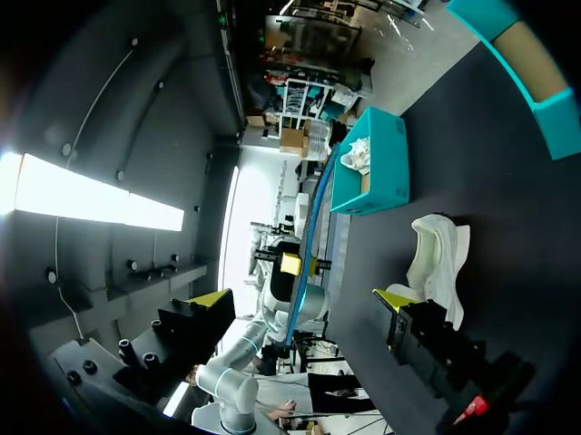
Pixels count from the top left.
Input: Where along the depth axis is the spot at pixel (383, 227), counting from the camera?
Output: ~62.4 cm
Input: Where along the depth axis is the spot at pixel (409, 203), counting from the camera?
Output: ~48.6 cm
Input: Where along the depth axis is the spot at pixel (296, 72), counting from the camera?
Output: ~241.8 cm
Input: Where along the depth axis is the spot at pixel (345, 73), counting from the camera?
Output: ~240.2 cm
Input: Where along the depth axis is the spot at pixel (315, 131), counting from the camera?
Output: ~274.5 cm
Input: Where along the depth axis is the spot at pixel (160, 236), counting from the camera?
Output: ~290.3 cm
